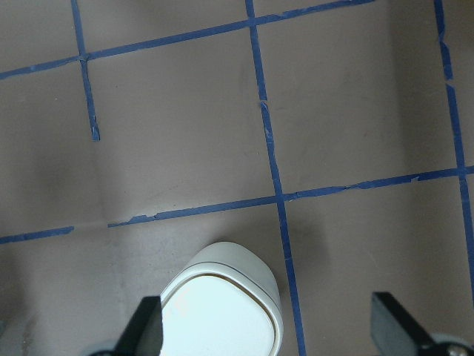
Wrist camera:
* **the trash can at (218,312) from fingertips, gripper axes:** 3.2 centimetres left, then 9.5 centimetres down, then 17.2 centimetres forward
